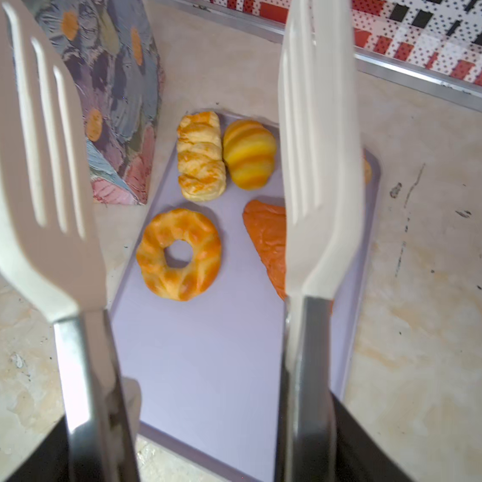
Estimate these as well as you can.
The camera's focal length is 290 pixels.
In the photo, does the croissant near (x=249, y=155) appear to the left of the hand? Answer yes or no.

no

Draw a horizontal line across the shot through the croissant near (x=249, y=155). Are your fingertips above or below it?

below

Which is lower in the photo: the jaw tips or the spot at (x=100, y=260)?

the jaw tips

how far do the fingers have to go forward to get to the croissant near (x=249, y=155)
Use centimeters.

~28.0 centimetres

